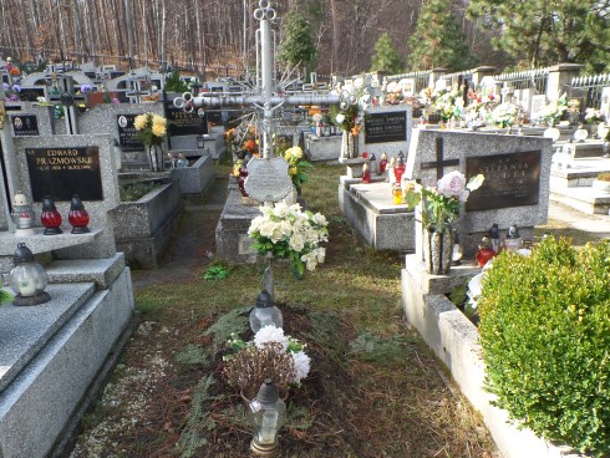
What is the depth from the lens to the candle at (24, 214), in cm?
312.5
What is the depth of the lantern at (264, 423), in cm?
208.5
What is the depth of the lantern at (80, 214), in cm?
323.6
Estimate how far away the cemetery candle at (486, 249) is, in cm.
345.1
